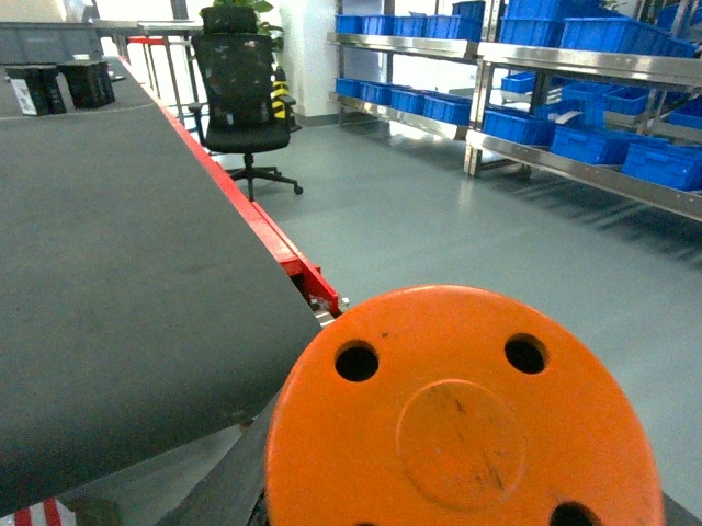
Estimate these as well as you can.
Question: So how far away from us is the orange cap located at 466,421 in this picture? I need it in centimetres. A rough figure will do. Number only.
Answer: 7

